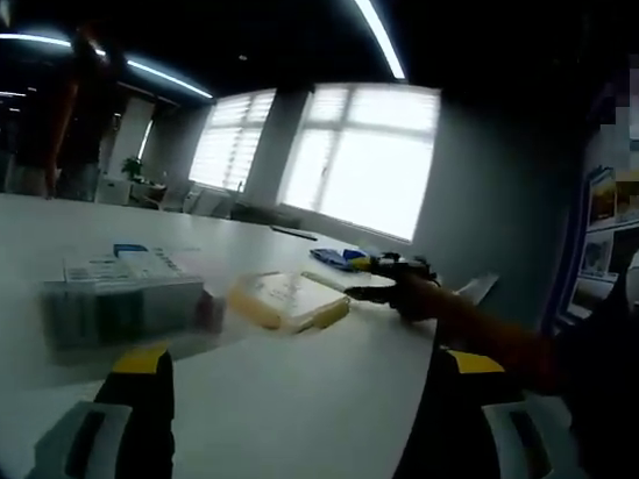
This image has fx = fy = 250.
Of pixel x=462, y=200 and pixel x=136, y=333, the one with the larger depth is pixel x=462, y=200.
Pixel x=267, y=121 has a depth from the camera of 3395 millimetres.
Along the camera's viewing axis, pixel x=275, y=400 is 184 millimetres out.
